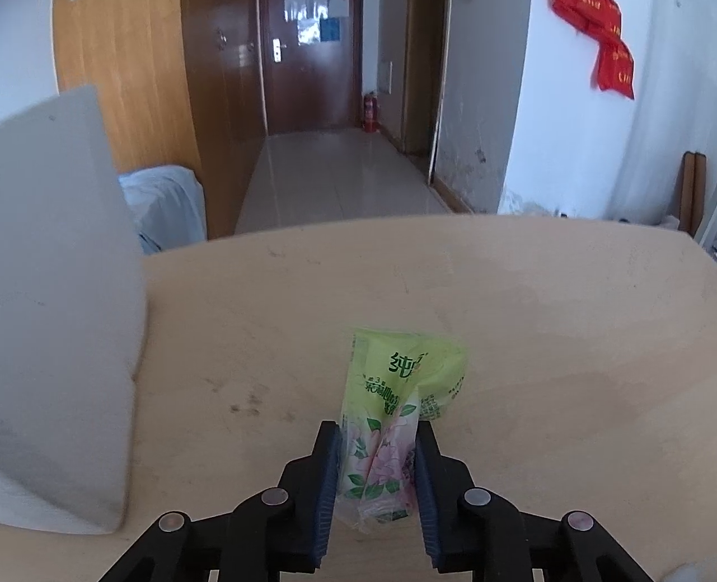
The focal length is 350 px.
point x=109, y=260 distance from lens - 15 cm
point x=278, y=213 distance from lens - 194 cm
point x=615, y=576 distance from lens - 4 cm
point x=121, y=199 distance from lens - 17 cm
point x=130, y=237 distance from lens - 18 cm
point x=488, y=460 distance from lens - 13 cm
